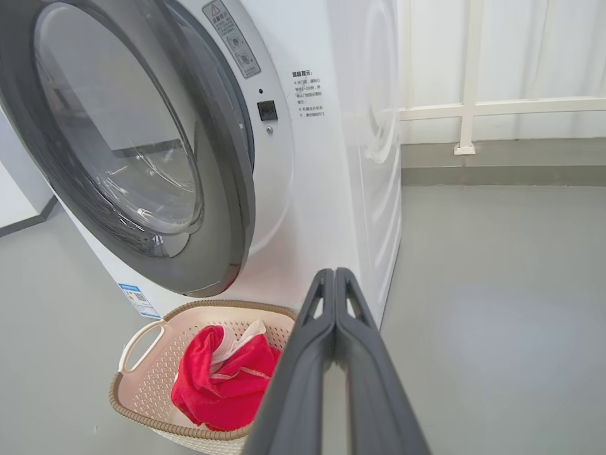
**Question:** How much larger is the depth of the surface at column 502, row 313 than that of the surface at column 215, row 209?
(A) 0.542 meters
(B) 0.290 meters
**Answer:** B

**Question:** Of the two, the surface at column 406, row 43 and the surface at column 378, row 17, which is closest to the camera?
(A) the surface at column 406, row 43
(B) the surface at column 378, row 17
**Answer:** B

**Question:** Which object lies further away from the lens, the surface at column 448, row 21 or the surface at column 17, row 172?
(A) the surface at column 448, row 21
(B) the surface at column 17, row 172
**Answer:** B

